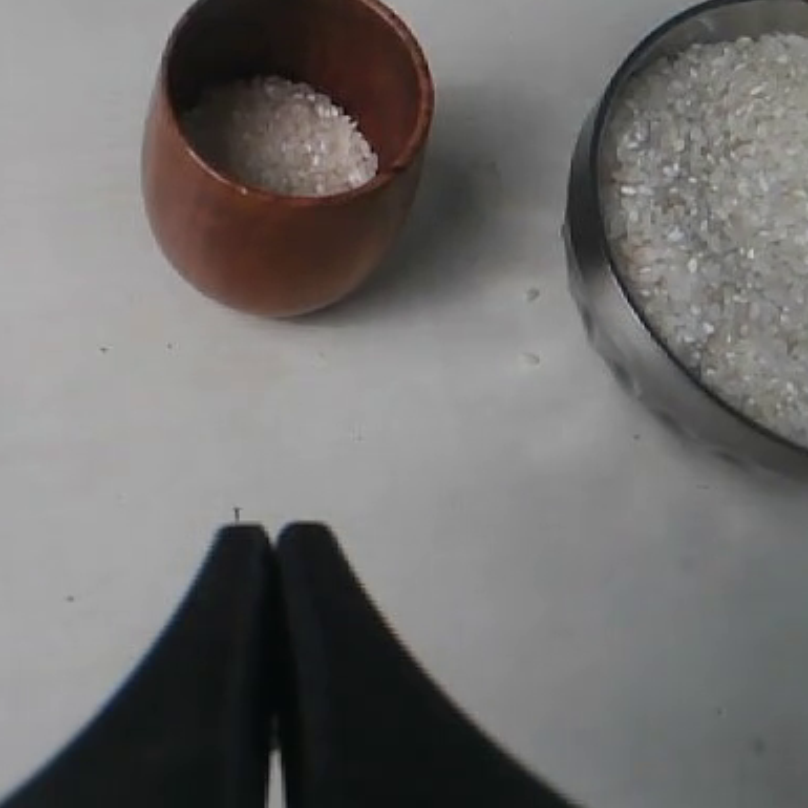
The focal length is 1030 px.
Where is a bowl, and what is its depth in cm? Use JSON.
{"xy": [271, 254], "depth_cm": 25.7}
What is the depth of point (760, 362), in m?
0.258
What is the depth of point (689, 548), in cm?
30.0
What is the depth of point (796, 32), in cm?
30.3
